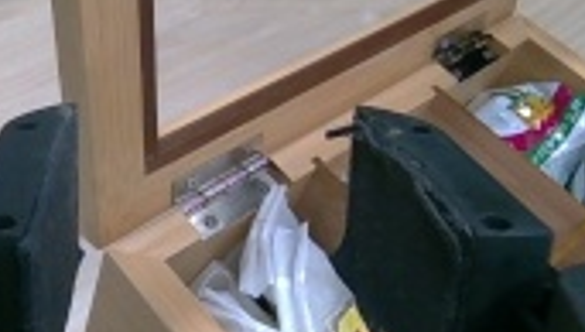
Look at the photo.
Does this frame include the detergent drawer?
no
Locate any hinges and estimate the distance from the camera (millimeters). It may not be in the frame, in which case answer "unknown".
(224,183), 232 mm
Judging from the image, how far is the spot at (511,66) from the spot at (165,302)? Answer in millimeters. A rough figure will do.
203
